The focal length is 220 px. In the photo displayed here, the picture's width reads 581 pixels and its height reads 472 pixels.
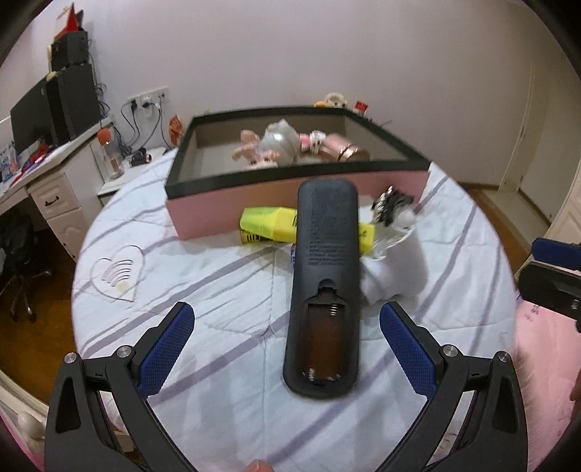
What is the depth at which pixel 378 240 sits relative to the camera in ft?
0.484

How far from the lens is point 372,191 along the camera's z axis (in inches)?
8.67

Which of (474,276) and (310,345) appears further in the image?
(474,276)

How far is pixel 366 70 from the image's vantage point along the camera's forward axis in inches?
38.22

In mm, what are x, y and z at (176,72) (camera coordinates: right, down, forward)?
(-562, -856, 810)

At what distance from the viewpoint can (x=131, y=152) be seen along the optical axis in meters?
1.018

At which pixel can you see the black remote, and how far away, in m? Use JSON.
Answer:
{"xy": [323, 291], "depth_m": 0.126}

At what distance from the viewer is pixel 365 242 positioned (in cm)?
14.7

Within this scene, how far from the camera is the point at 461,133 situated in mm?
1322

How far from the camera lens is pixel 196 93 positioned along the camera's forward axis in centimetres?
92.6

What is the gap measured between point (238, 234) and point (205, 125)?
0.246 metres

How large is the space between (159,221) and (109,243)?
0.215 feet

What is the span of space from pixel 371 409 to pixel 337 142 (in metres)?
0.270

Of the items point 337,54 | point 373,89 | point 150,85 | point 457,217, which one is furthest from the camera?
point 373,89

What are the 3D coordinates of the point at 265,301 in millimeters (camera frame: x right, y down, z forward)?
(-14, 44, 155)

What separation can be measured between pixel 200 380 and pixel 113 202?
271 millimetres

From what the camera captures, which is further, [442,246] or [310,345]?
[442,246]

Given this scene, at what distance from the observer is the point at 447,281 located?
0.162 m
